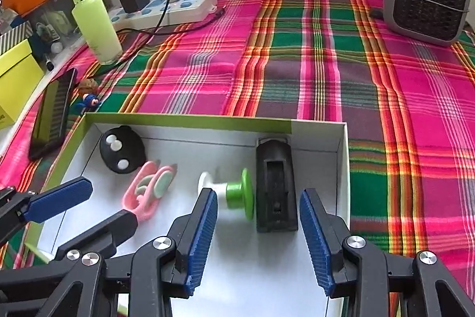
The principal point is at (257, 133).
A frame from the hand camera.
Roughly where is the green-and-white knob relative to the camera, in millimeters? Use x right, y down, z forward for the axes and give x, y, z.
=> (-13, 35, 149)
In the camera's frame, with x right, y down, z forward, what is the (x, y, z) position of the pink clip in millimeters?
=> (-78, 41, 168)
